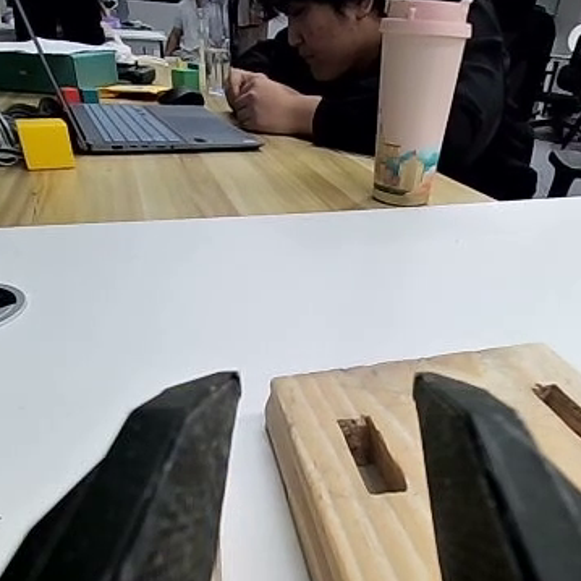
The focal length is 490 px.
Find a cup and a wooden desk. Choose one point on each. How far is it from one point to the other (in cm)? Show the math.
Cup: pixel (421, 102), depth ≈ 47.1 cm
Wooden desk: pixel (75, 190), depth ≈ 46.5 cm
Difference in the image plane ≈ 34.1 cm
Depth difference = 47.1 - 46.5 = 0.6 cm
Straight-line distance = √(difference in the image plane² + depth difference²) = √(34.1² + 0.6²) = 34.1 cm
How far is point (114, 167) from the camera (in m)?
0.534
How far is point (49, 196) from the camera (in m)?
0.447
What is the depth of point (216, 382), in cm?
8.8
